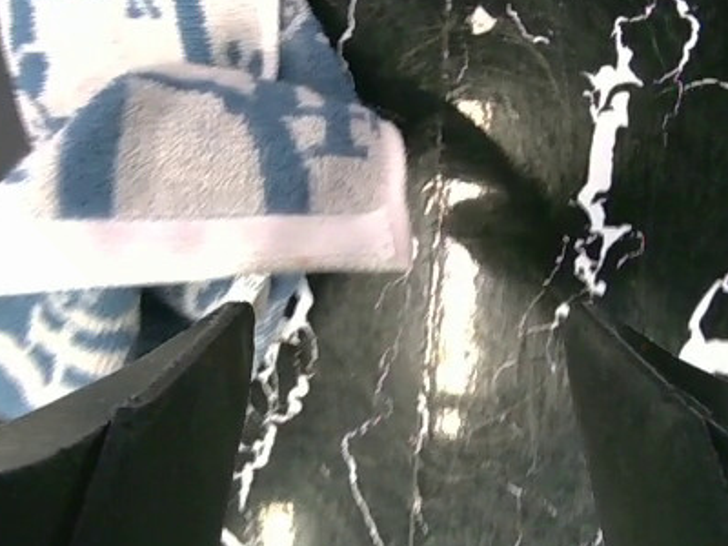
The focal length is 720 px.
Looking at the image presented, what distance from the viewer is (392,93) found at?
19.0 cm

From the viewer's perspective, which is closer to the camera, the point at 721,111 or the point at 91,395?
the point at 91,395

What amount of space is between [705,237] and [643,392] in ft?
0.256

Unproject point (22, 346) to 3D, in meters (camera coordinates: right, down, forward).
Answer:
(-0.080, 0.017, 0.175)

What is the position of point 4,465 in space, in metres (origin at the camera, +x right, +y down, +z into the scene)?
(-0.035, 0.018, 0.072)

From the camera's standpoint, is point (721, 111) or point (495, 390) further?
point (495, 390)

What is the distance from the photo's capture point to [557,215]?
176mm

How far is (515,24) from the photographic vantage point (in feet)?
0.556

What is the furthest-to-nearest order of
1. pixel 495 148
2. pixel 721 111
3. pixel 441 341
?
pixel 441 341 → pixel 495 148 → pixel 721 111

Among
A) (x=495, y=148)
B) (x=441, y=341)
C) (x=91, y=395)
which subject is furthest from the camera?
(x=441, y=341)

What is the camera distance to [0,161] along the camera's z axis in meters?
0.270

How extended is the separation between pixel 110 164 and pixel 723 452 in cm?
11.9

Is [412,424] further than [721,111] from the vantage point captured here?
Yes

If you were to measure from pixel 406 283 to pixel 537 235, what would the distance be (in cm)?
4.1

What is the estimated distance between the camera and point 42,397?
17.7cm

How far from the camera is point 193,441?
112 millimetres

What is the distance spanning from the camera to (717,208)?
0.518 feet

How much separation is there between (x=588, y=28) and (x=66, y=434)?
0.139 meters

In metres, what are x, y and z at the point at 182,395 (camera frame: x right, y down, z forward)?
(-0.026, 0.018, 0.107)

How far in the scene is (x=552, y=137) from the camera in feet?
0.565

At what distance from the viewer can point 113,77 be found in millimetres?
220

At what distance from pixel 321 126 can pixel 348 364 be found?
88 millimetres

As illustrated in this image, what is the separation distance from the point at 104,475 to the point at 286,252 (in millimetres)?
71
